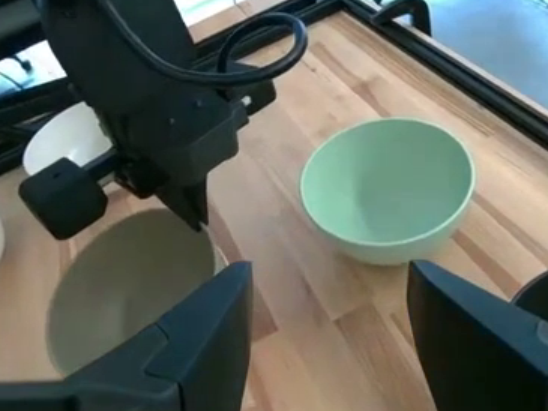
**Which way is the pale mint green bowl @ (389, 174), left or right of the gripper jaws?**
right

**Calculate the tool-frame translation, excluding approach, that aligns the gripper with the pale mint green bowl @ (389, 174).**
8.9 cm to the right and 9.6 cm down

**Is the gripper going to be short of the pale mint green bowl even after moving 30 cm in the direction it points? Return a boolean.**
True

